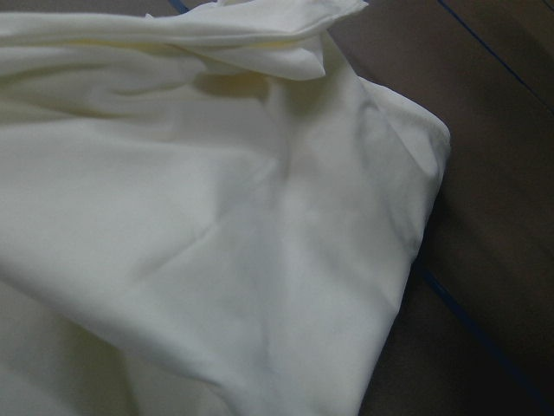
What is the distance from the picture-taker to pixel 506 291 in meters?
0.31

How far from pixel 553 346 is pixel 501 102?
289mm

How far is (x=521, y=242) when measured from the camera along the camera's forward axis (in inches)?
13.73

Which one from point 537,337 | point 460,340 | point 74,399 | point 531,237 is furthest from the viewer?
point 531,237

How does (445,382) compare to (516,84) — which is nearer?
(445,382)

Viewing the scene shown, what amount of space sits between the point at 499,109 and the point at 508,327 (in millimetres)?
275

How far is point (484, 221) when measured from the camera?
0.34 meters

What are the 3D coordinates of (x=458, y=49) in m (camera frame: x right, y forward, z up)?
(0.222, 0.492, 0.197)

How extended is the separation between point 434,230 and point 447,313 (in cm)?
6.6

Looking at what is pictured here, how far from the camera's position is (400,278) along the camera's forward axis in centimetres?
24.8

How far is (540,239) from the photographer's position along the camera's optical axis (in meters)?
0.36

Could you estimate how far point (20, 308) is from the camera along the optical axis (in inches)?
6.62

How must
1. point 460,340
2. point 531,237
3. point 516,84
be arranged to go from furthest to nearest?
1. point 516,84
2. point 531,237
3. point 460,340

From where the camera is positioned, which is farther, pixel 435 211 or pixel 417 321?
pixel 435 211

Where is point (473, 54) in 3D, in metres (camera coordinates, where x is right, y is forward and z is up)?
(0.246, 0.506, 0.197)

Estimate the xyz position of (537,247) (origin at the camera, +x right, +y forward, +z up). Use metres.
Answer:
(0.231, 0.356, -0.033)

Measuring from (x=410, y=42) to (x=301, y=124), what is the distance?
0.25m

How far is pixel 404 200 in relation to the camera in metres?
0.28

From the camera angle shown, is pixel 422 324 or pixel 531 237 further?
pixel 531 237

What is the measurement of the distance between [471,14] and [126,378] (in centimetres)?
63.6

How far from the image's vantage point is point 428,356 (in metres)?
0.25

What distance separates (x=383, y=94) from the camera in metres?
0.34

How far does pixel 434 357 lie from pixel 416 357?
1.4 centimetres
